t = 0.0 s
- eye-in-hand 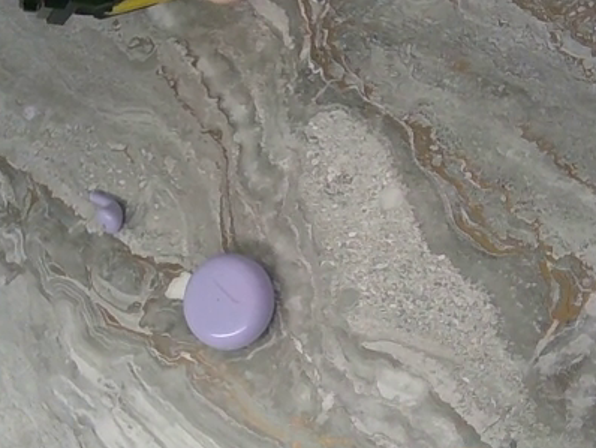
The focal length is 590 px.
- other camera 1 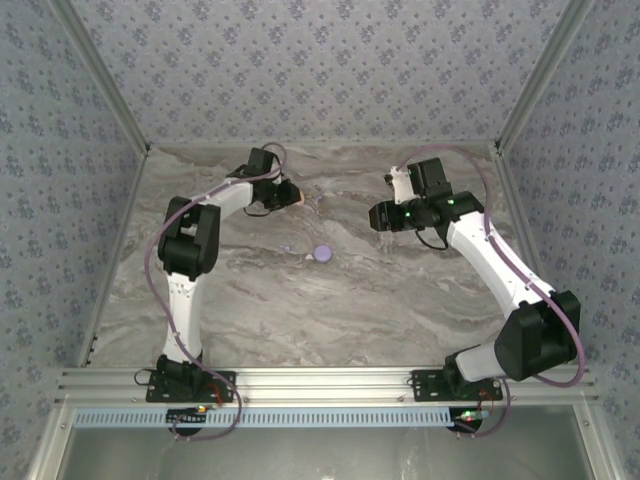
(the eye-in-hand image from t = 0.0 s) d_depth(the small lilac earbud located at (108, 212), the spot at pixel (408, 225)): 6cm
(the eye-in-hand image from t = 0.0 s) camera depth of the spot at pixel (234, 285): 30cm
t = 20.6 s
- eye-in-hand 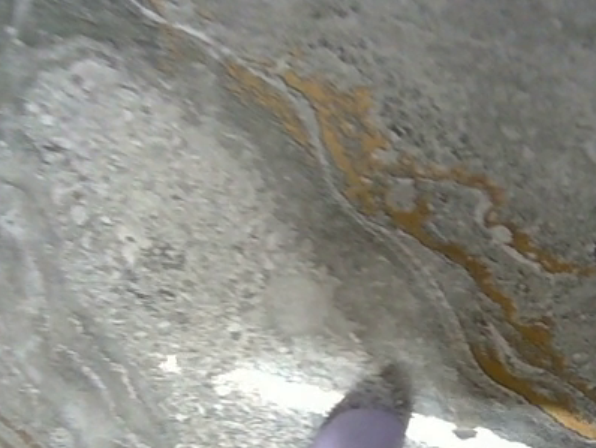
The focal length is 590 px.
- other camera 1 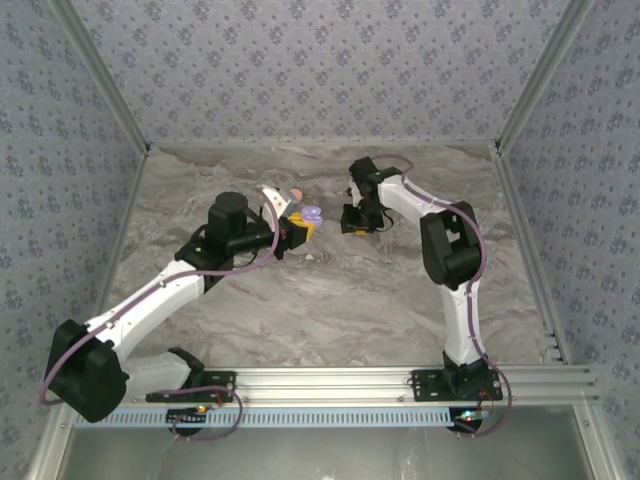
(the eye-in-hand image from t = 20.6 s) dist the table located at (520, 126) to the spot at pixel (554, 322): 3cm
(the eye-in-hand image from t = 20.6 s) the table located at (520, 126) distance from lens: 9cm
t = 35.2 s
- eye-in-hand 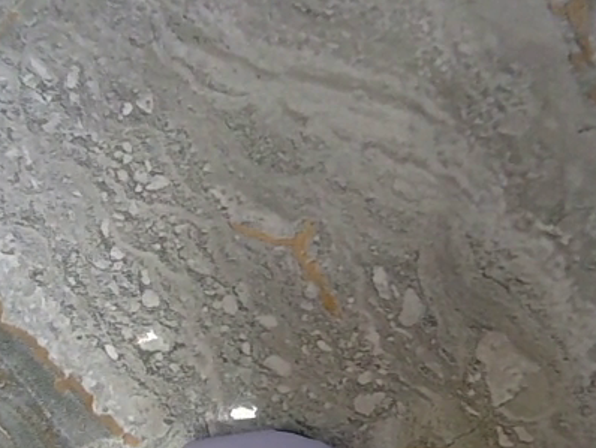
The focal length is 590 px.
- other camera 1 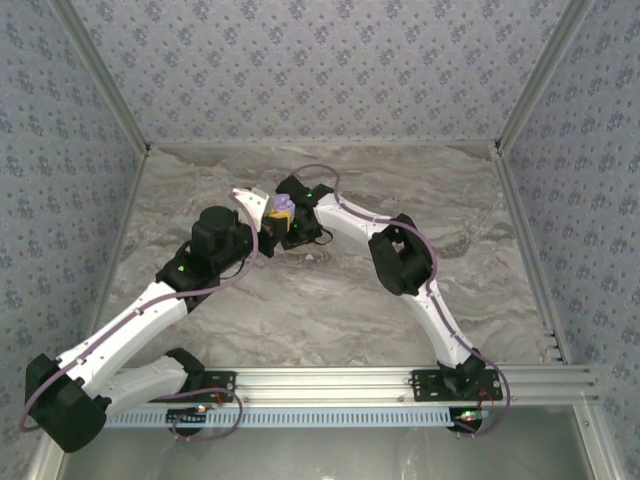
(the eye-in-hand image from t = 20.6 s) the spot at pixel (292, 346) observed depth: 11cm
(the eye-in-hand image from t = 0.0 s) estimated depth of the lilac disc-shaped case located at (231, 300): 29cm
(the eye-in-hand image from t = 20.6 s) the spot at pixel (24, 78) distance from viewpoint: 12cm
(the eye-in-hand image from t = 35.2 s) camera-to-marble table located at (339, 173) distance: 9cm
